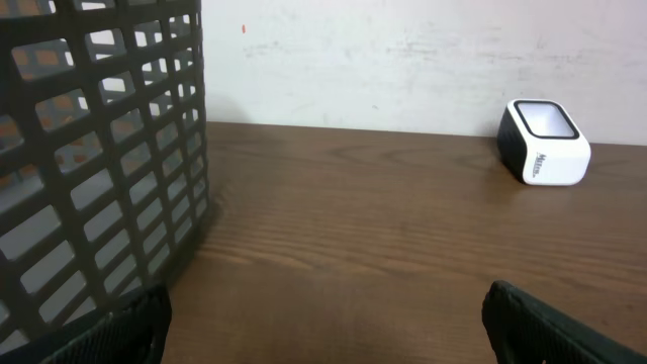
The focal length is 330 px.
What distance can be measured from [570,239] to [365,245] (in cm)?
23.3

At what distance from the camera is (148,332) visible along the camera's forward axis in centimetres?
8.5

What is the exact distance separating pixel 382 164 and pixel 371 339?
287 mm

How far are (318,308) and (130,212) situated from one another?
16.6cm

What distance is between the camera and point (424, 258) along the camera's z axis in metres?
0.34

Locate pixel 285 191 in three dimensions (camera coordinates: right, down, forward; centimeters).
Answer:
(-5.2, 1.1, 43.1)

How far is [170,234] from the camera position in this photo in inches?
10.72

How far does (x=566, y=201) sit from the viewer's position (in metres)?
0.43

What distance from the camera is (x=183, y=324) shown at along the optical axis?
0.27 metres

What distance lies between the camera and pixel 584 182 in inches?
18.47

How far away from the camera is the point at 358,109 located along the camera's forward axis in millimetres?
588

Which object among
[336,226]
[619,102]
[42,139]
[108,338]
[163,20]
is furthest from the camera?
[619,102]

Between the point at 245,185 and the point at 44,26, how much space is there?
0.31 metres

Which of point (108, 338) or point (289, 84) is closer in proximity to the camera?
point (108, 338)

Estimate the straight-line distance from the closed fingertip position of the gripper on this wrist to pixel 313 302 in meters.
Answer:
0.20

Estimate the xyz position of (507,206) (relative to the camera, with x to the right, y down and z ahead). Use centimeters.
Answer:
(23.1, 3.0, 41.4)

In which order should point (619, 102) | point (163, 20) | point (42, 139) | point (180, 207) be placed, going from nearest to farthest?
point (42, 139)
point (163, 20)
point (180, 207)
point (619, 102)

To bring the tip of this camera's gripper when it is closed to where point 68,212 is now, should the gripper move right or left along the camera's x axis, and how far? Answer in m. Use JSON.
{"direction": "left", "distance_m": 0.134}

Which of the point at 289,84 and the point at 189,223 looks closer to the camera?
the point at 189,223

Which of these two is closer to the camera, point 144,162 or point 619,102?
point 144,162

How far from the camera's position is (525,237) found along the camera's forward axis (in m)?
0.37

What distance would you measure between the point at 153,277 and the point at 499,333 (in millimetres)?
263

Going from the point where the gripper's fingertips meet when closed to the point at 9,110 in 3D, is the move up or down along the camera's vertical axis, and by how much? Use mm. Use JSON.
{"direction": "up", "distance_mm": 63}

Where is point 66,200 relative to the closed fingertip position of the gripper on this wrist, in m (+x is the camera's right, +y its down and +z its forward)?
(-0.133, -0.025, 0.072)

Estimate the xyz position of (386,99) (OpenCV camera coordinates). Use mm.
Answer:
(107, -146, 574)

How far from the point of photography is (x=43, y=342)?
61 mm

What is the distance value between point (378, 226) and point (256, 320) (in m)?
0.17
